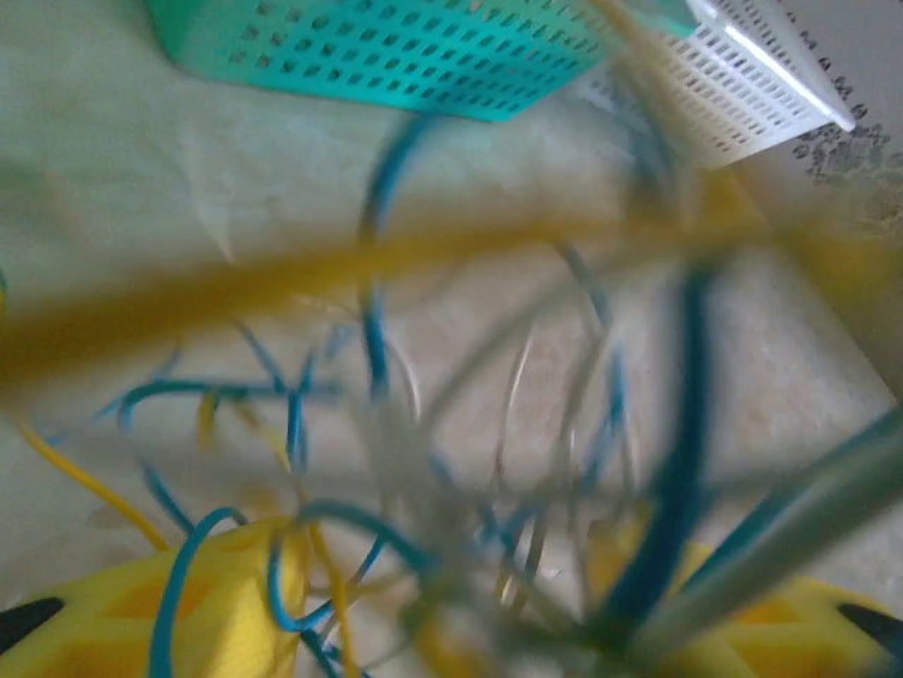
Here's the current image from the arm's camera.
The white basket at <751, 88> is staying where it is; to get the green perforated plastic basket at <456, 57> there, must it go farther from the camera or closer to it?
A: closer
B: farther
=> B
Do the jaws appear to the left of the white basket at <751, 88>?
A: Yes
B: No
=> A
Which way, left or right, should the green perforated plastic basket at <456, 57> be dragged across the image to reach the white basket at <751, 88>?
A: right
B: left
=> A
